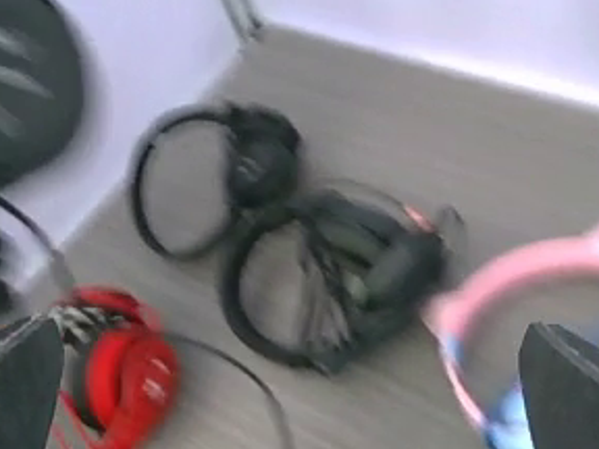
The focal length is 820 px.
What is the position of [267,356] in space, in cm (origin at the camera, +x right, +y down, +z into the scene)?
(-2.6, 10.7, 66.0)

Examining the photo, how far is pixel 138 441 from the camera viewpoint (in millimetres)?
642

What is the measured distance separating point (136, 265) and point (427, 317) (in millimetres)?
306

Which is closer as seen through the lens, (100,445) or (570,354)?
(570,354)

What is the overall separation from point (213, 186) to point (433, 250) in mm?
284

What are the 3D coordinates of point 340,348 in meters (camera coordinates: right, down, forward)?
(0.031, 0.095, 0.626)

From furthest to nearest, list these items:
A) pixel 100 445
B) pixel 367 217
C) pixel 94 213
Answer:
pixel 94 213
pixel 367 217
pixel 100 445

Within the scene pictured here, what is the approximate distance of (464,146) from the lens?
0.759 meters

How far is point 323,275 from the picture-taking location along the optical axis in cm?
66.9

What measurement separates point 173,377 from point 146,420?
45mm

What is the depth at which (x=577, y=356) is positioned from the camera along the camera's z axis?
121 millimetres

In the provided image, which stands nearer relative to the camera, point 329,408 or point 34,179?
point 34,179

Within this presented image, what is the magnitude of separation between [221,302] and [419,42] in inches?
13.99

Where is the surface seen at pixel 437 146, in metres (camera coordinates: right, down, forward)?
(0.130, -0.073, 0.770)

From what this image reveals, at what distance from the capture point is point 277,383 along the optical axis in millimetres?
663

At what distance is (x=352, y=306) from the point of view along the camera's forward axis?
652 millimetres

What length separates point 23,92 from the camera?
9.44 inches

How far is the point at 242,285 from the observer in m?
0.739

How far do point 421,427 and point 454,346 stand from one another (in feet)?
0.213

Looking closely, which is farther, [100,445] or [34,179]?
[100,445]

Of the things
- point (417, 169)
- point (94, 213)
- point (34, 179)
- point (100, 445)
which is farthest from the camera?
point (94, 213)

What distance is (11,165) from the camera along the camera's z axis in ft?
0.772

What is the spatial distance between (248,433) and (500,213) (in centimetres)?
28.2
